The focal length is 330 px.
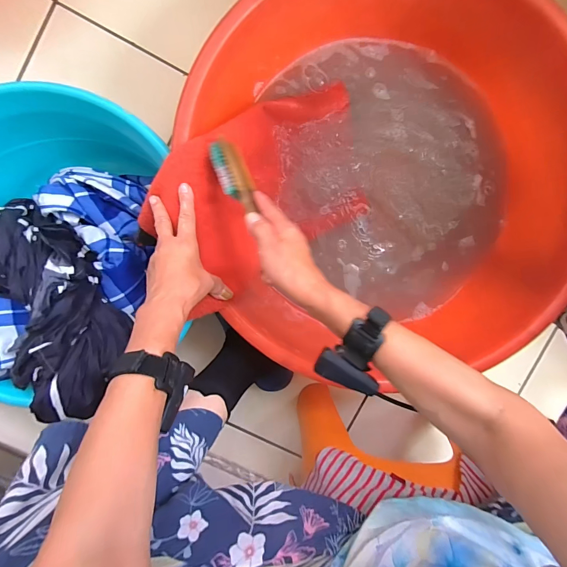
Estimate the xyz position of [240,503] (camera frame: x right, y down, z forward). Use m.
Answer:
(-0.049, 0.265, 0.441)

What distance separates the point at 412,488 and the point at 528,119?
627mm

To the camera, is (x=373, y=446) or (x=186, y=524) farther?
(x=373, y=446)

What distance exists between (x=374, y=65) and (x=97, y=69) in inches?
21.14

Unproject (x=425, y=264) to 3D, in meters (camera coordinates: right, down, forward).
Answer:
(0.289, -0.042, 0.636)

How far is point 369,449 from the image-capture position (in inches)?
30.35

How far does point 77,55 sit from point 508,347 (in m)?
0.941

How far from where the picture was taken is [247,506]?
1.431 feet

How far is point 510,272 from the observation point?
1.860ft

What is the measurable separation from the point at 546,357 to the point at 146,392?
791mm

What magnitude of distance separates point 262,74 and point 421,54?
30.0 centimetres

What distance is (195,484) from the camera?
1.329 feet

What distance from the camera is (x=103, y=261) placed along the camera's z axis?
1.799 ft

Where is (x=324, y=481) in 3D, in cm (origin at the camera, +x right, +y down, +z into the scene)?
(6.4, 28.2, 50.7)

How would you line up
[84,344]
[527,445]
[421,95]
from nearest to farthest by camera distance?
[527,445]
[84,344]
[421,95]

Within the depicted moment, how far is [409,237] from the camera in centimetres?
62.4

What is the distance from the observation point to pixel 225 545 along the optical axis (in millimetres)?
365

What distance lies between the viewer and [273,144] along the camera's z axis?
582 mm

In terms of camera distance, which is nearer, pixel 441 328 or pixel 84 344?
pixel 84 344

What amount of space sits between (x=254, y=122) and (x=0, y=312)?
49.7cm

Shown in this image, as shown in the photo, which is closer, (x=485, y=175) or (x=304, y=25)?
(x=304, y=25)

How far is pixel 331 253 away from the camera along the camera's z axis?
0.633 meters

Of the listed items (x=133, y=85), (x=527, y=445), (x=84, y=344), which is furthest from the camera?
(x=133, y=85)
